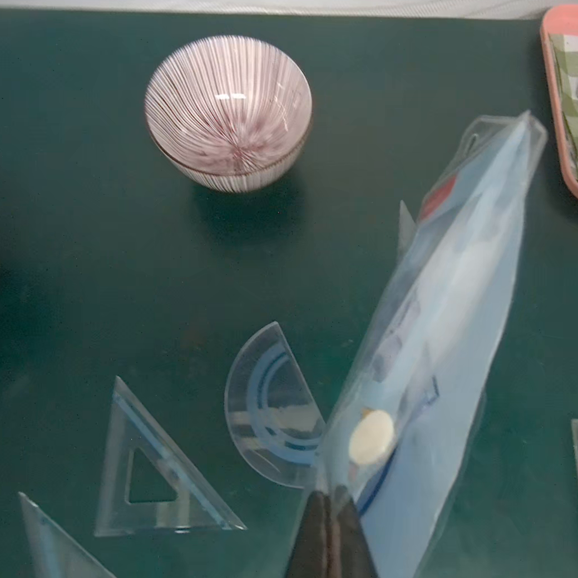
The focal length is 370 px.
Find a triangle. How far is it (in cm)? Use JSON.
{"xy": [157, 475], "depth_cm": 23.1}
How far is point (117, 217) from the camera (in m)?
0.285
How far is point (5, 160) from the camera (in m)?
0.294
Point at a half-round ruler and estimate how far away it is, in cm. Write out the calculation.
Location: (272, 411)
Edge pixels: (229, 432), (311, 394)
Span in pixels = sqrt((311 - 229)^2 + (432 - 394)^2) = 90 px
Real span ≈ 5.7 cm
Distance from the camera = focal length * real span / span in pixels = 370 * 5.7 / 90 = 23.4 cm
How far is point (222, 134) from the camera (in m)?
0.294
